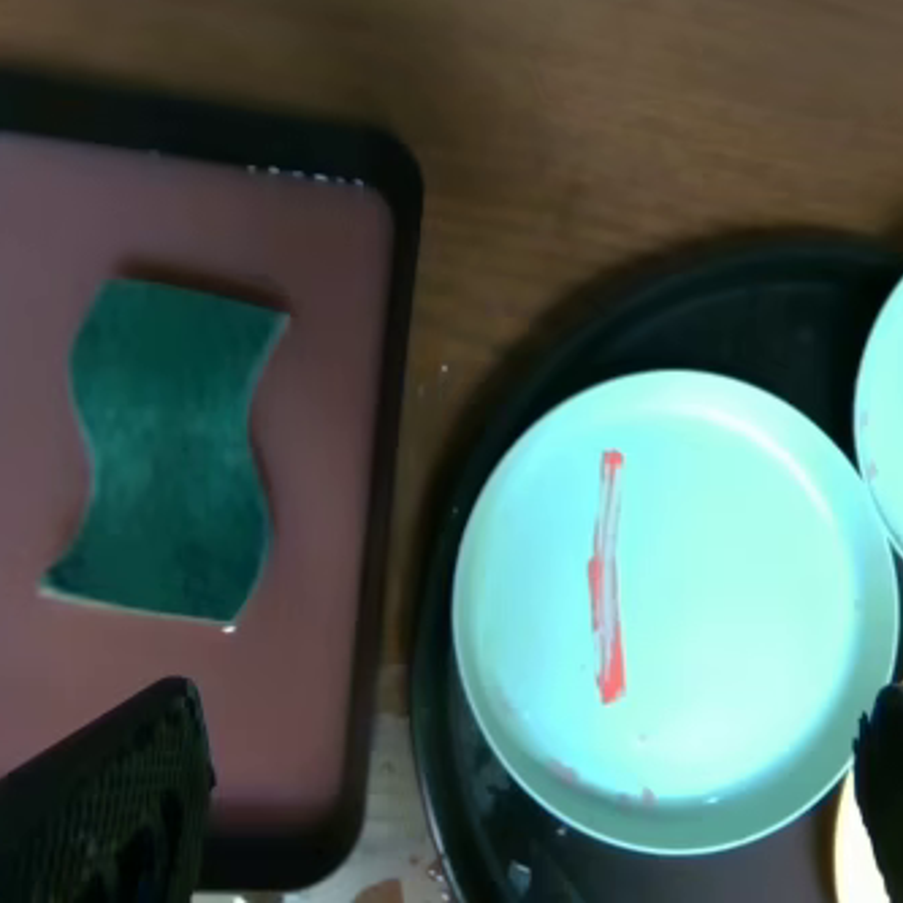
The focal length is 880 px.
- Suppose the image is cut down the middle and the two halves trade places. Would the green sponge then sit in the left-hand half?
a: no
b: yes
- a: no
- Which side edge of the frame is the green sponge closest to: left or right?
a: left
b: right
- a: left
